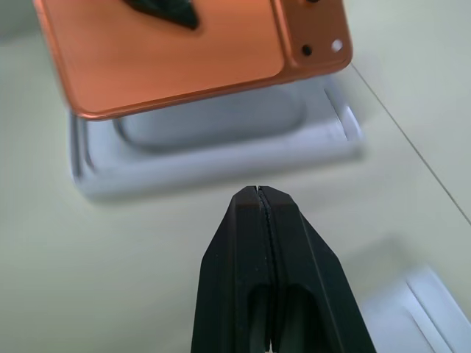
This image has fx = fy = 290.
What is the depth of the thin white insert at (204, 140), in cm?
21.2
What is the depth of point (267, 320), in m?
0.062
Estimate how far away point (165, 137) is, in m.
0.200
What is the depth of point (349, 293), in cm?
6.0
